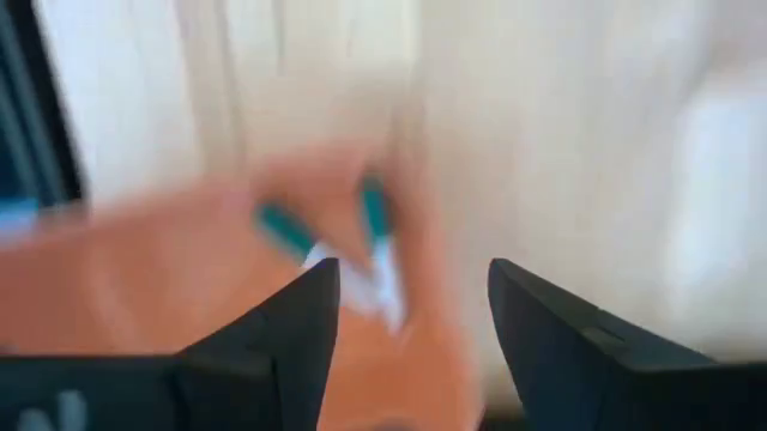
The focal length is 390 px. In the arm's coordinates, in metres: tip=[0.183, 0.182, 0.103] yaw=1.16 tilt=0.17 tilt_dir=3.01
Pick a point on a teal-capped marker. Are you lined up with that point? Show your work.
Teal-capped marker: pixel (300, 234)
Where the gripper would land: (410, 209)
Error right in the image ~ -0.060 m
Error up in the image ~ -0.013 m
Image right, in the arm's axes = (cos(yaw), sin(yaw)) = (cos(1.16), sin(1.16)) = (0.399, 0.917)
Image up, in the arm's axes = (-sin(yaw), cos(yaw)) = (-0.917, 0.399)
Move = error right * image right + error up * image up = -0.060 * (0.399, 0.917) + (-0.013) * (-0.917, 0.399) = (-0.012, -0.060) m
New position = tip + move = (0.183, 0.182) + (-0.012, -0.060) = (0.171, 0.122) m
Distance to move = sqrt((-0.012)**2 + (-0.060)**2) = 0.061 m
Lined up (within 0.02 m)? 0.061 >= 0.02, so no
